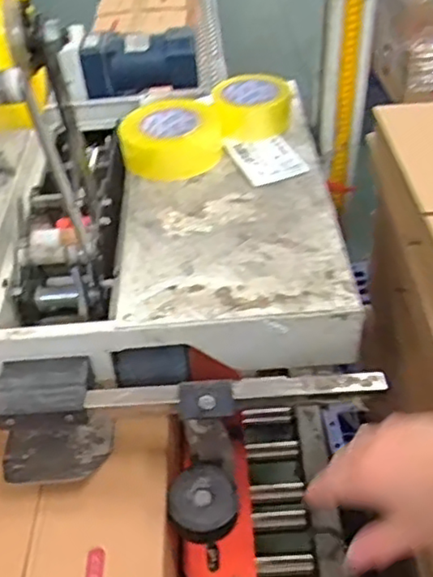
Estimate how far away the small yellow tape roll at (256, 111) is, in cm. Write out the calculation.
Endpoints: (211, 94), (292, 94)
Real span: about 11.6 cm
Apparent span = 292 - 211 = 81 px
Focal length: about 640 px
Distance = focal length * real span / apparent span = 640 * 11.6 / 81 = 91.7 cm
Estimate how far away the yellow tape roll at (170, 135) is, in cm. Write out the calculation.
Endpoints: (117, 137), (222, 137)
Real span: about 14.3 cm
Apparent span = 222 - 117 = 105 px
Distance = focal length * real span / apparent span = 640 * 14.3 / 105 = 87.2 cm
